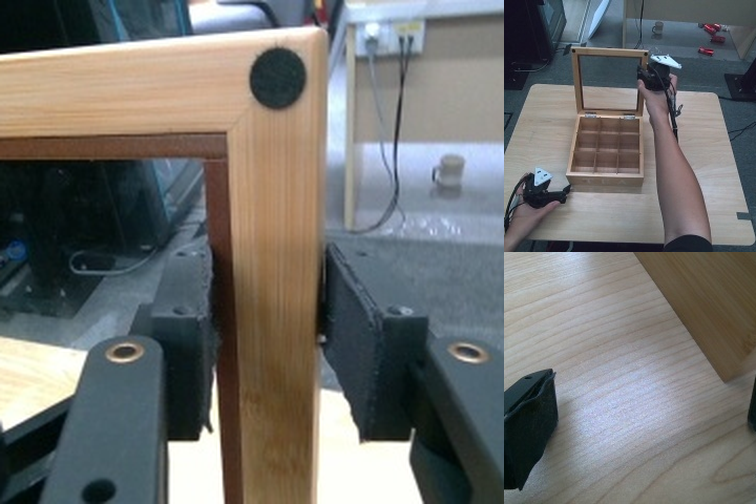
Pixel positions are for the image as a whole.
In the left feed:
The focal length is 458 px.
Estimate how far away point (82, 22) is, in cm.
112.1
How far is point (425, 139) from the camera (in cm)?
133.9
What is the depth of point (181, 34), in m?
1.705
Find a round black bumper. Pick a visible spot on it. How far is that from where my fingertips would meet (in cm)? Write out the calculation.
Where the fingertips would meet: pixel (268, 278), depth ≈ 11.2 cm
Round black bumper: pixel (276, 78), depth ≈ 7.7 cm
Ahead = object depth - fingertip depth = 7.7 - 11.2 = -3.5 cm
Right of the fingertips ≈ -0.1 cm
Down from the fingertips ≈ -3.6 cm
Distance = sqrt(ahead^2 + right^2 + down^2) = sqrt((-3.5)^2 + (-0.1)^2 + (-3.6)^2) = 5.0 cm
